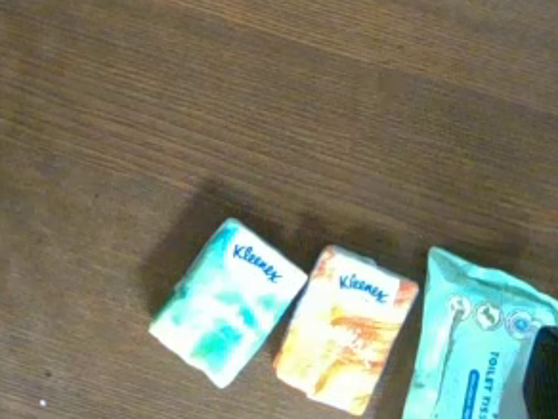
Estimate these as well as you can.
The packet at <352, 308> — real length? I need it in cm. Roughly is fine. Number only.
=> 8
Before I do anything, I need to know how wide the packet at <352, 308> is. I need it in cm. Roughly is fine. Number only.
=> 5
